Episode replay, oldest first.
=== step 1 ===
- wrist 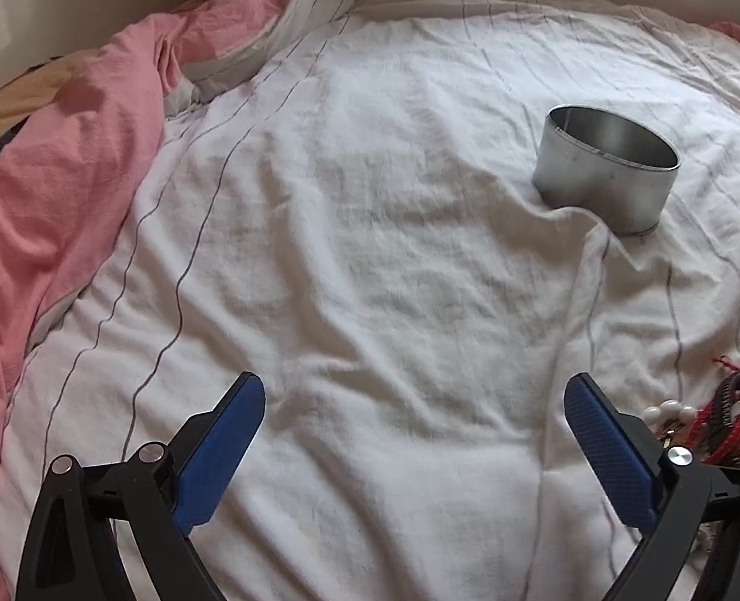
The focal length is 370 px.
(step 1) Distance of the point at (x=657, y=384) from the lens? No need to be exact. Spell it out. Twelve centimetres
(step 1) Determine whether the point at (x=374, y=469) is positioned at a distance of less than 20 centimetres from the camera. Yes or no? Yes
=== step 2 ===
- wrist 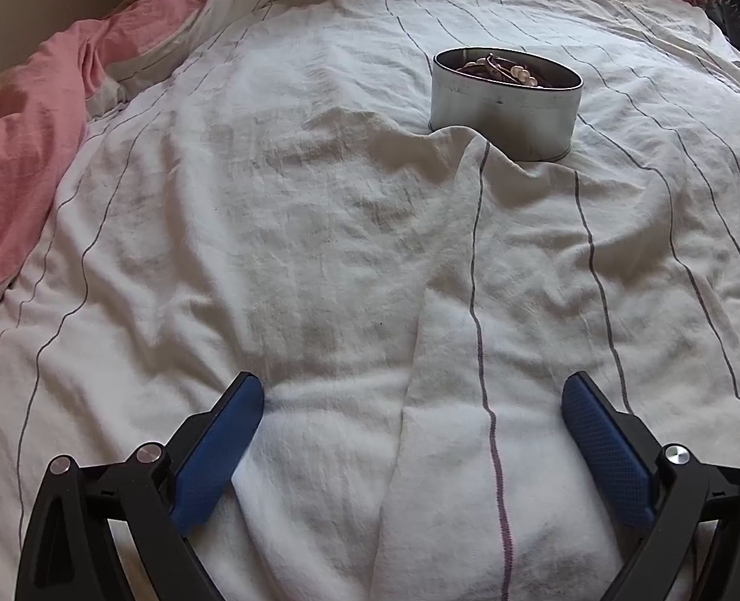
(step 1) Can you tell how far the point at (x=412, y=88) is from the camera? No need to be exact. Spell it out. Thirty-one centimetres
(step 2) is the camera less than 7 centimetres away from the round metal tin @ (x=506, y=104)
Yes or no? No
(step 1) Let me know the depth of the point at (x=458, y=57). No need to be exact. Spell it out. Forty centimetres
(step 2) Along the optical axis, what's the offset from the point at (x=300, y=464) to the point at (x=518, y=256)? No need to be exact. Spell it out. Five centimetres
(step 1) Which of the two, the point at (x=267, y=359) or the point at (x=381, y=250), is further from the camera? The point at (x=381, y=250)
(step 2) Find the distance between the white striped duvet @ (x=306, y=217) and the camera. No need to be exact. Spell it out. Sixteen centimetres
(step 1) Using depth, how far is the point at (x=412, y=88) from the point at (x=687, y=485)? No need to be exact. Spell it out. Thirty-six centimetres
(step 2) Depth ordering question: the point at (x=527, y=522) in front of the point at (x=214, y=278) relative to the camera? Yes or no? Yes
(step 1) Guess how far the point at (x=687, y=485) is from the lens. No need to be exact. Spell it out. Five centimetres
